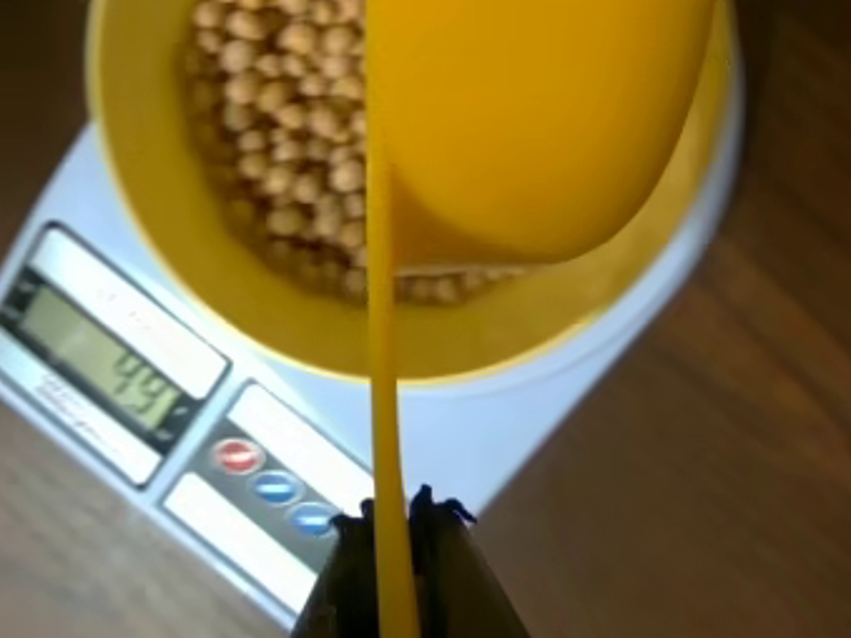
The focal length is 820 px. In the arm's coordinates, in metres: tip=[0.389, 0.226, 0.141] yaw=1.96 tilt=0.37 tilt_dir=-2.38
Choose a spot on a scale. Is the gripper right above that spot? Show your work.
Scale: pixel (222, 433)
Spot straight below the gripper: (445, 380)
Gap right in the image ≈ -0.064 m
Gap up in the image ≈ -0.019 m
Image right, in the arm's axes = (cos(yaw), sin(yaw)) = (cos(1.96), sin(1.96)) = (-0.379, 0.925)
Image up, in the arm's axes = (-sin(yaw), cos(yaw)) = (-0.925, -0.379)
Move = gap right × image right + gap up × image up = -0.064 × (-0.379, 0.925) + (-0.019) × (-0.925, -0.379) = (0.042, -0.052) m
New position = tip + move = (0.389, 0.226) + (0.042, -0.052) = (0.431, 0.174) m
Distance to move = √(0.042² + (-0.052)²) = 0.067 m
Lined up (within 0.02 m)? 0.067 ≥ 0.02, so no
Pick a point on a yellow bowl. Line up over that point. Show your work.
Yellow bowl: pixel (139, 21)
Spot straight below the gripper: (445, 380)
Gap right in the image ≈ -0.059 m
Gap up in the image ≈ 0.082 m
Image right, in the arm's axes = (cos(yaw), sin(yaw)) = (cos(1.96), sin(1.96)) = (-0.379, 0.925)
Image up, in the arm's axes = (-sin(yaw), cos(yaw)) = (-0.925, -0.379)
Move = gap right × image right + gap up × image up = -0.059 × (-0.379, 0.925) + 0.082 × (-0.925, -0.379) = (-0.053, -0.086) m
New position = tip + move = (0.389, 0.226) + (-0.053, -0.086) = (0.336, 0.140) m
Distance to move = √((-0.053)² + (-0.086)²) = 0.101 m
Lined up to begin with (within 0.02 m)? 0.101 ≥ 0.02, so no
